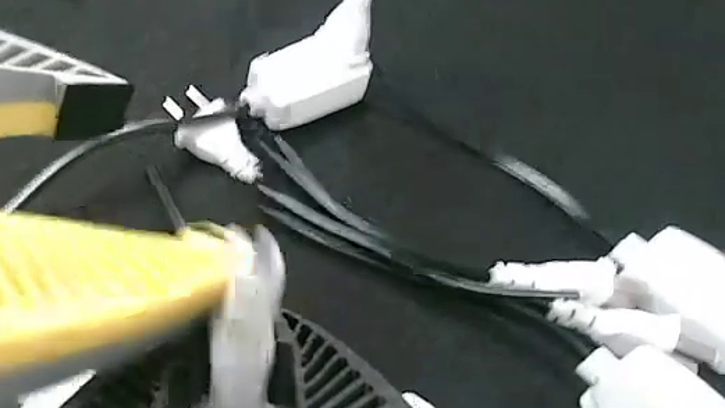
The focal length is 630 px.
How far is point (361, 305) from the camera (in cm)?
22.6
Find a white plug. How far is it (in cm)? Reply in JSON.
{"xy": [312, 78], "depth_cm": 25.5}
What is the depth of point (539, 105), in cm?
27.8
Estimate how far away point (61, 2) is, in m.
0.287
